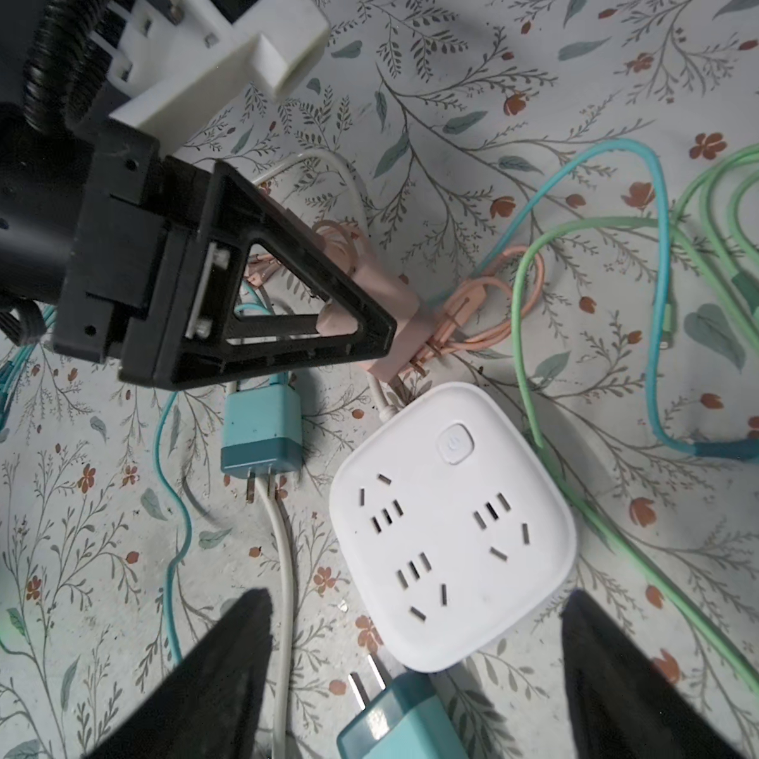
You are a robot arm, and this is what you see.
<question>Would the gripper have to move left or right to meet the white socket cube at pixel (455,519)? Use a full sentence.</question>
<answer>The lateral correction needed for the white socket cube at pixel (455,519) is to the right.</answer>
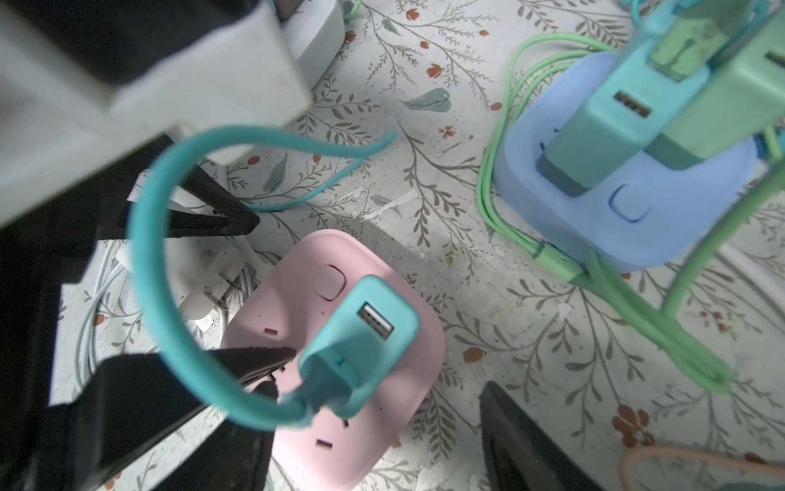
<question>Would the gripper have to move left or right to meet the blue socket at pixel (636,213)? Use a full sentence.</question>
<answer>The lateral correction needed for the blue socket at pixel (636,213) is to the right.</answer>
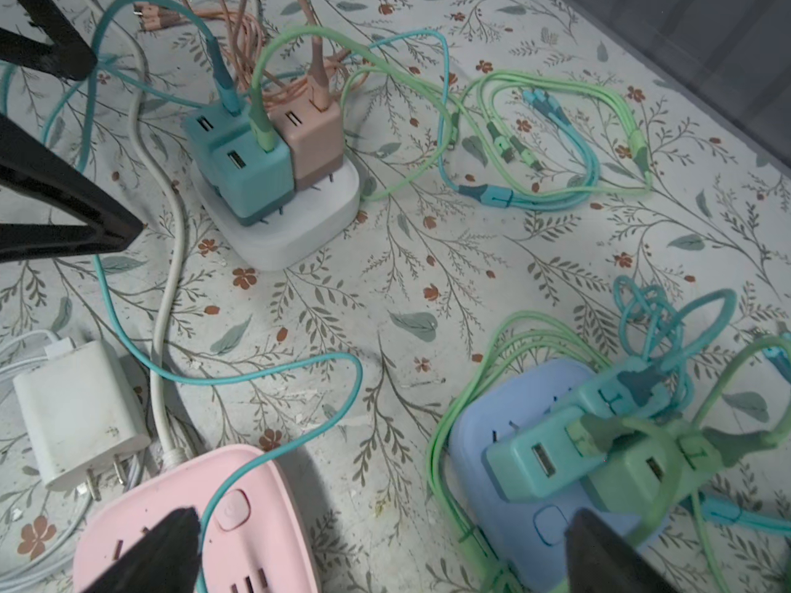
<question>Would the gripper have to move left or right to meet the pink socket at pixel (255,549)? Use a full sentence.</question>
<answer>The lateral correction needed for the pink socket at pixel (255,549) is to the left.</answer>
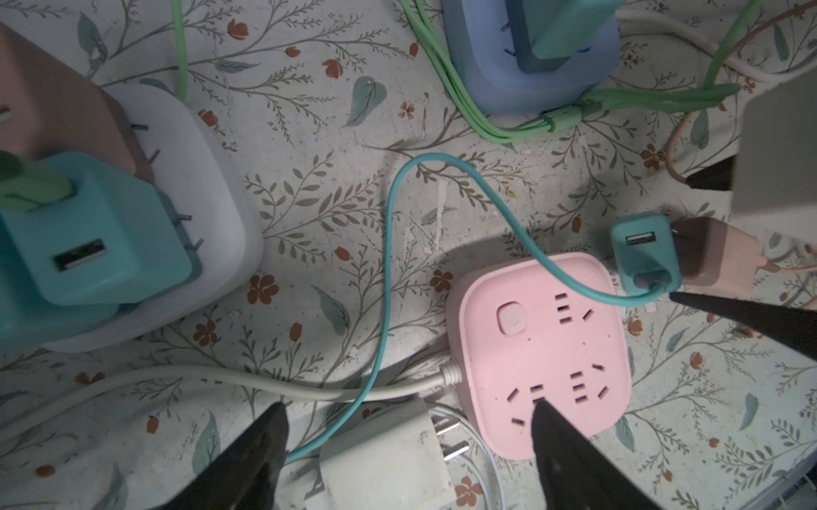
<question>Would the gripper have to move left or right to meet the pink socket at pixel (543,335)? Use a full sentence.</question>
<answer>The lateral correction needed for the pink socket at pixel (543,335) is to the right.</answer>
